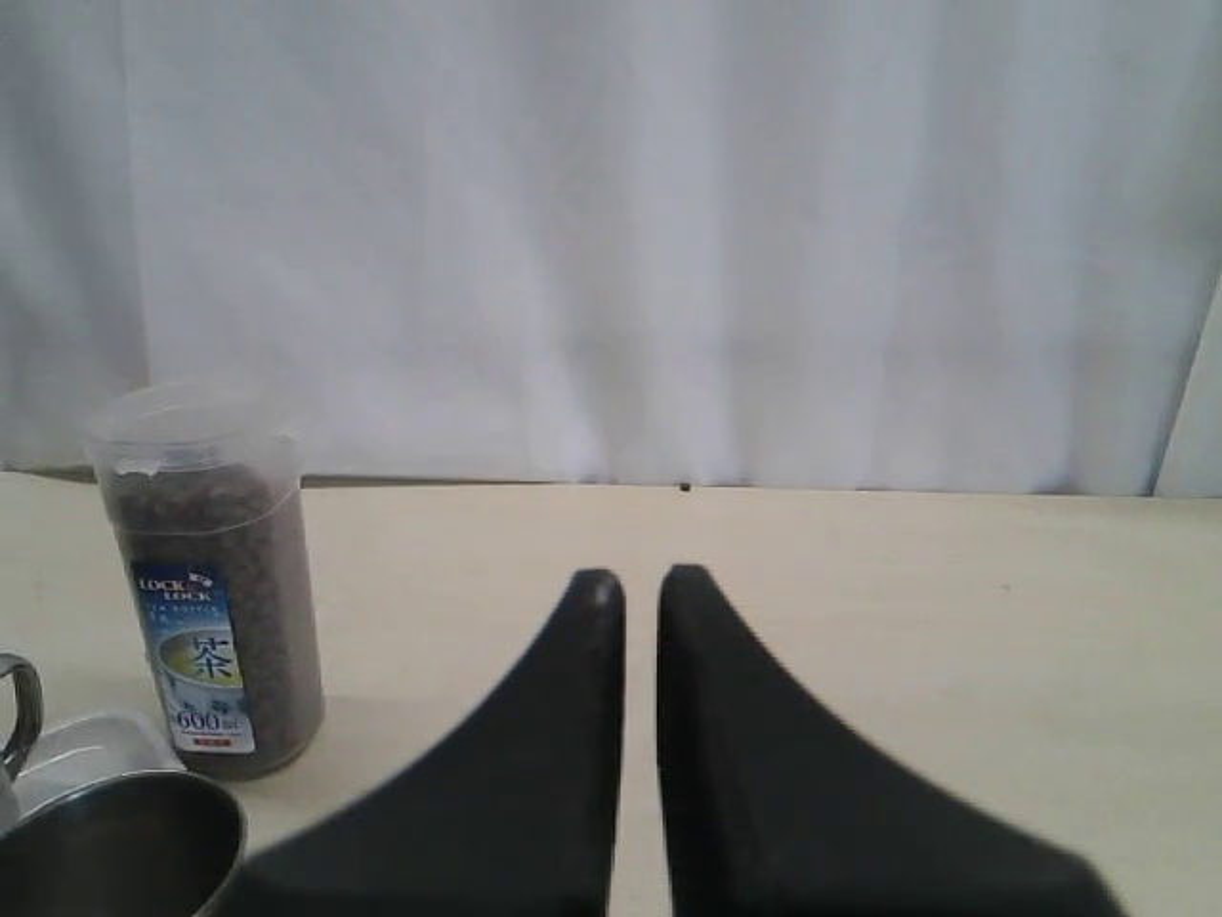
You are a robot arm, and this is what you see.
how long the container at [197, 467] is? approximately 180 mm
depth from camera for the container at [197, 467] approximately 383 mm
